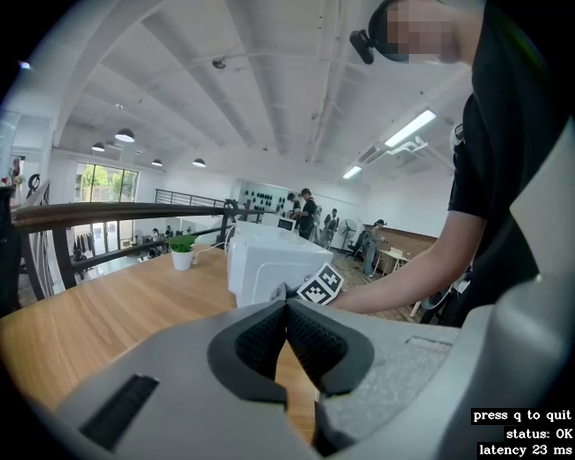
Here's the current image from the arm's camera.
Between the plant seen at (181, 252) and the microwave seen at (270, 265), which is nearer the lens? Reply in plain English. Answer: Between the microwave seen at (270, 265) and the plant seen at (181, 252), the one that comes first in depth is the microwave.
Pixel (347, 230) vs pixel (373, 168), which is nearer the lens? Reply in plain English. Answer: Between pixel (347, 230) and pixel (373, 168), the one closer to the camera is pixel (373, 168).
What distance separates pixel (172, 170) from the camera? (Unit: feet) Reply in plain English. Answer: The distance between the lens and pixel (172, 170) is 16.0 ft.
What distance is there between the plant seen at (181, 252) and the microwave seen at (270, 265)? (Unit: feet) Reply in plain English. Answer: Measured point to point, the plant seen at (181, 252) and the microwave seen at (270, 265) are 1.5 ft apart.
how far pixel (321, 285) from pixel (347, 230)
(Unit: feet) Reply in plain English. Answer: Measured in 3D, the distance from pixel (321, 285) to pixel (347, 230) is 16.9 ft.
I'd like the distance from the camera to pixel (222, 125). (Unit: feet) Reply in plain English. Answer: Looking through the camera, pixel (222, 125) is about 11.8 ft away.
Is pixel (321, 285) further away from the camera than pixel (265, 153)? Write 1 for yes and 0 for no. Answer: 0
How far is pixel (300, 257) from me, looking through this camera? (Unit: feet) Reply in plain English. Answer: In camera coordinates, pixel (300, 257) has a depth of 1.4 ft.
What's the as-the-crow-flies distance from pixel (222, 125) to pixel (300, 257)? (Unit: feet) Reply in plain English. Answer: A straight line from pixel (222, 125) to pixel (300, 257) would be 17.3 ft long.
